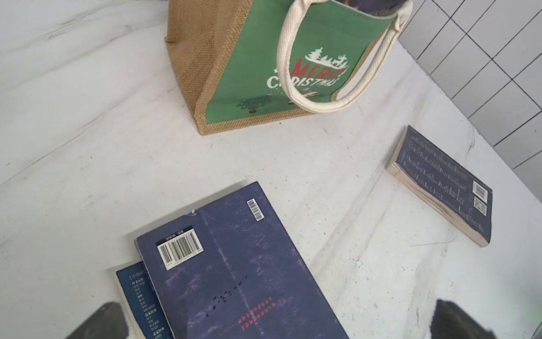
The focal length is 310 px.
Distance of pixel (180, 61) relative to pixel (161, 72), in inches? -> 1.4in.
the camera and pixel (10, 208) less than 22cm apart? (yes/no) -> No.
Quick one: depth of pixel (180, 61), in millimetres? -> 434mm.
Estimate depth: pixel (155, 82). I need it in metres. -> 0.436m.
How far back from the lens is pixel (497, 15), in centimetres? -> 65.0cm.
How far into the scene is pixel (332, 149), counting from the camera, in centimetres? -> 49.4cm.
